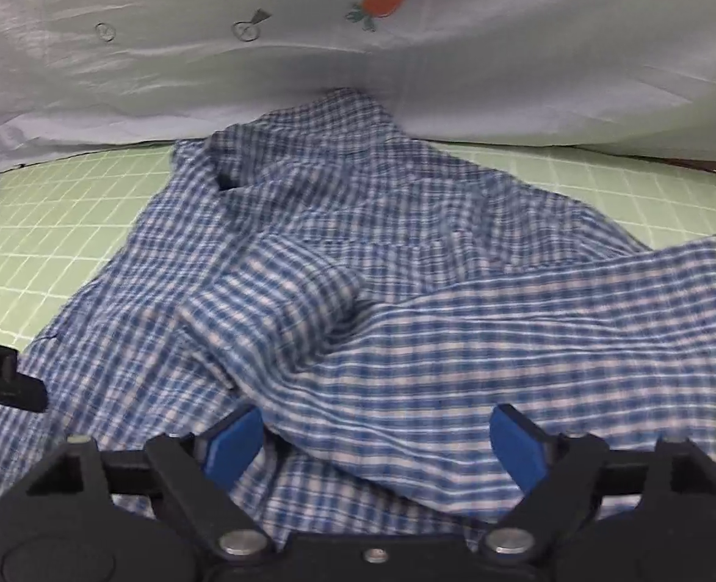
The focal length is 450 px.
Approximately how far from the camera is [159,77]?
0.449 m

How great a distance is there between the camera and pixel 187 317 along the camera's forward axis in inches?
9.22

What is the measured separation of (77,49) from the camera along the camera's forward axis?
0.428 m

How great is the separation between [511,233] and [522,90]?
0.551 ft

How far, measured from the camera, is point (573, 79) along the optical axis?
0.346 metres

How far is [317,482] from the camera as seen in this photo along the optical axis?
196 mm

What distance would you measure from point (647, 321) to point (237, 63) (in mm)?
436

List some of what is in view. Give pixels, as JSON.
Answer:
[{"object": "shirt", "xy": [345, 265]}]

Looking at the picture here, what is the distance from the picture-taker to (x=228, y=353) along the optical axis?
0.703 feet

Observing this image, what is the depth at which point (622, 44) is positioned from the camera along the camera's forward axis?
0.301 meters

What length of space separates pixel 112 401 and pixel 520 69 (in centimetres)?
40.4

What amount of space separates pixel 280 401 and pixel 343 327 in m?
0.059

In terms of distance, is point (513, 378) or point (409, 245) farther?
point (409, 245)

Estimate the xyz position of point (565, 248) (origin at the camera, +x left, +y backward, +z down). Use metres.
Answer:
(-0.137, -0.280, -0.028)

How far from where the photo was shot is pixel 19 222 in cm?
43.0

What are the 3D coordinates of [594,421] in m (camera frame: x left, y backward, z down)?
(-0.117, -0.197, 0.065)

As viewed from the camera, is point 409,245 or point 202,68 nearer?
point 409,245

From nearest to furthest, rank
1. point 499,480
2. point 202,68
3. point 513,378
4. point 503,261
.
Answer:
point 499,480, point 513,378, point 503,261, point 202,68
